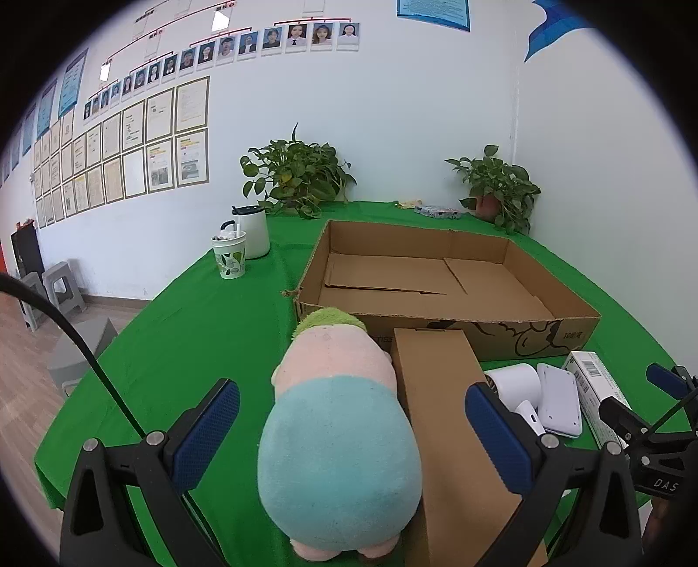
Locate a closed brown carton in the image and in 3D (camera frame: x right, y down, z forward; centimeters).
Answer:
(453, 418), at (7.5, 8.5, 17.1)

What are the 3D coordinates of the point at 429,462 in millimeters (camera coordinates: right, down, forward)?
(50, 102, 143)

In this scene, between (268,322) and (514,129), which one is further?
(514,129)

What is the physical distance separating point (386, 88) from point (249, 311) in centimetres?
123.8

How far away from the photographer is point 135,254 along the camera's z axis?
4.679 ft

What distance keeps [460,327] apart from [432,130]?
47.86 inches

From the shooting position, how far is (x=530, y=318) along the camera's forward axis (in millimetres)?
388

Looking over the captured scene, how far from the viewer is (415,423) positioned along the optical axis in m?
0.17

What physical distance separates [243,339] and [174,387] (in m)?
0.11

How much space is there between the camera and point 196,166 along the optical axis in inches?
46.36

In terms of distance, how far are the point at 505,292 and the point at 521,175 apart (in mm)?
902

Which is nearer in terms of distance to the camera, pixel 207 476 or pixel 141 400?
pixel 207 476

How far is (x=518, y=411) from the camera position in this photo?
7.62 inches

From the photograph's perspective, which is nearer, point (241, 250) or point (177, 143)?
point (241, 250)

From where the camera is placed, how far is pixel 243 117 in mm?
1054

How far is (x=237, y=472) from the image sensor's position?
175mm

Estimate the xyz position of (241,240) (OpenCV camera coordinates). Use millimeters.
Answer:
(-203, -113, 461)

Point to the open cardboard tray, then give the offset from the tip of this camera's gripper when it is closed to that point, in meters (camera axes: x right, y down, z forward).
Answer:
(444, 322), offset (0.097, -0.013, 0.132)

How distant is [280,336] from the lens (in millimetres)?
336

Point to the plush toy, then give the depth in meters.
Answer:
(338, 436), 0.105 meters
